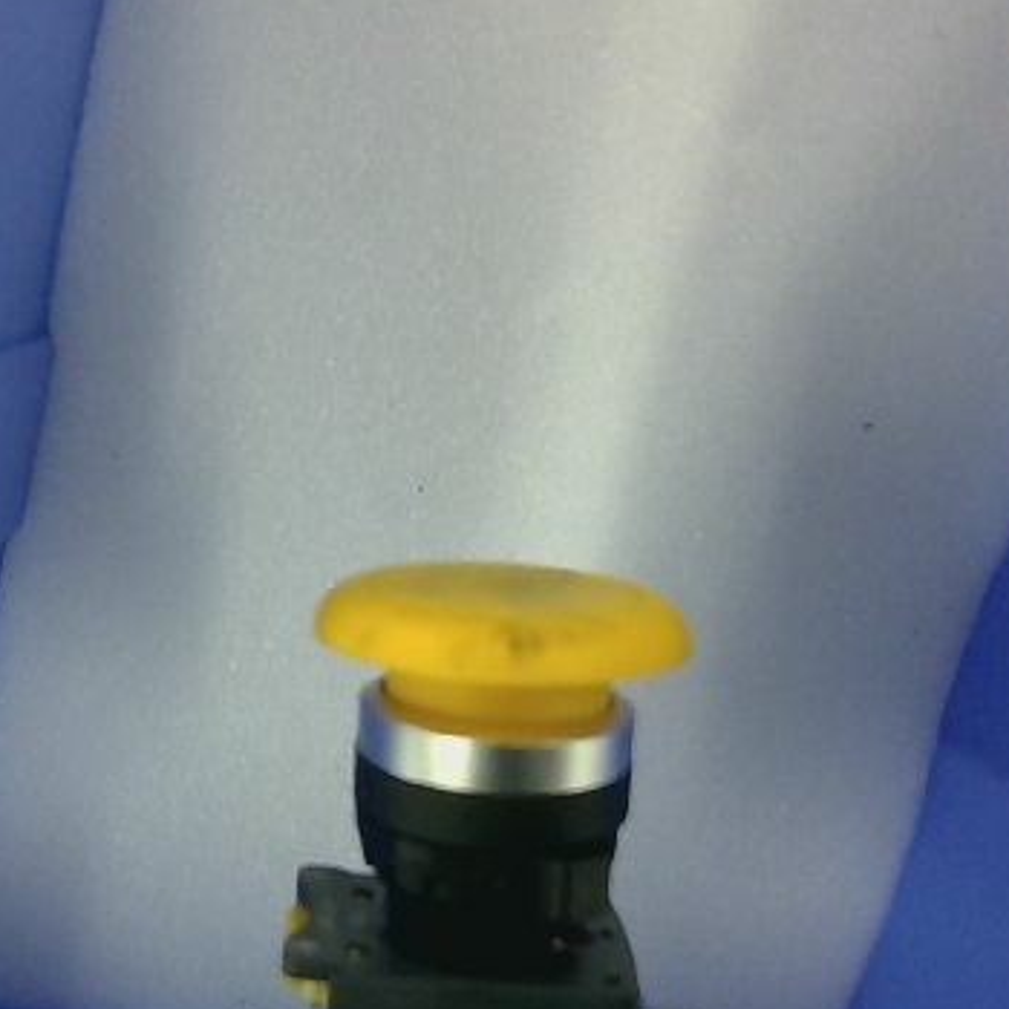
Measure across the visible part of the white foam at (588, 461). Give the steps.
Actual size ≈ 16.9 cm
Edge pixels: (60, 365), (1004, 538)
Size in the image = √((1004 - 60)² + (538 - 365)²) = 960 px
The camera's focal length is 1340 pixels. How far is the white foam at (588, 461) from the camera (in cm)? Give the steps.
Distance = focal length × actual size / size in the image = 1340 × 16.9 / 960 = 23.6 cm
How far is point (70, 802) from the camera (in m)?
0.246
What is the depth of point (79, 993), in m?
0.255
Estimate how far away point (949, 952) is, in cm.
23.8
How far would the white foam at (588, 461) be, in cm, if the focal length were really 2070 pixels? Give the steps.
Distance = focal length × actual size / size in the image = 2070 × 16.9 / 960 = 36.4 cm
